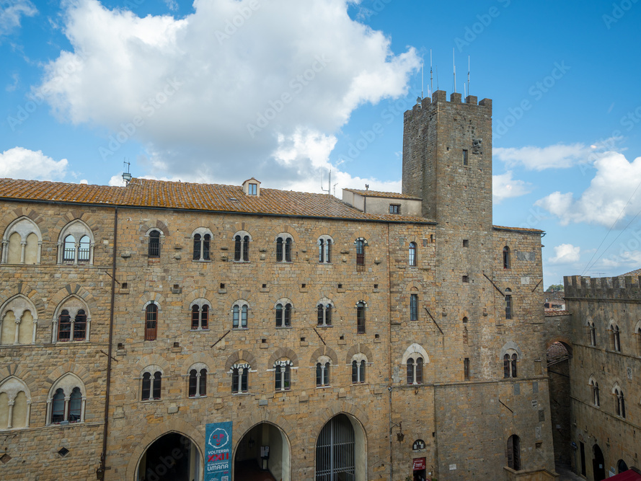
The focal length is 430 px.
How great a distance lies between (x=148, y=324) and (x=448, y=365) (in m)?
17.8

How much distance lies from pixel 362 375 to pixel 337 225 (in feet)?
29.8

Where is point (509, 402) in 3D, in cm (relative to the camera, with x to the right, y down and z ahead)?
(1225, 1051, 2727)

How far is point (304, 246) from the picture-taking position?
2498cm

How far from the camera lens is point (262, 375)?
2355cm

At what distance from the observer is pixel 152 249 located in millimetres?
22729

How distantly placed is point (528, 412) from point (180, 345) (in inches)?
883

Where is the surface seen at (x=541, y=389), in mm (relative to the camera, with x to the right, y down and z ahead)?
(14814, 9970, 28193)

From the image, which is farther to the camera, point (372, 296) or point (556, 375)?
point (556, 375)

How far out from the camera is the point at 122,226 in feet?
73.1

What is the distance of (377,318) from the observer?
25.8 metres

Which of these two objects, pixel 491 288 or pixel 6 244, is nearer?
pixel 6 244

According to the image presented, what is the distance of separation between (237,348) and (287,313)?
11.0ft

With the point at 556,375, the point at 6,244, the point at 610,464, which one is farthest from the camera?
the point at 556,375

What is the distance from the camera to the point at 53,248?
21201 mm

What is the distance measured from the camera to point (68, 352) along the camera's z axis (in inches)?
826

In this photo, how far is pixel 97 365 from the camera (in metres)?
21.3

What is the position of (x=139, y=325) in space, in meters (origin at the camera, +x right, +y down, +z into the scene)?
(-9.27, 4.37, 22.03)

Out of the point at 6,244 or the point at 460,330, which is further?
the point at 460,330

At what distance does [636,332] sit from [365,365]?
15.7m

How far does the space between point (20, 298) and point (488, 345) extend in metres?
26.5

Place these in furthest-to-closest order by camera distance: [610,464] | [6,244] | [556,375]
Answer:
[556,375]
[610,464]
[6,244]

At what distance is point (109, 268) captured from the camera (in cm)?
2191
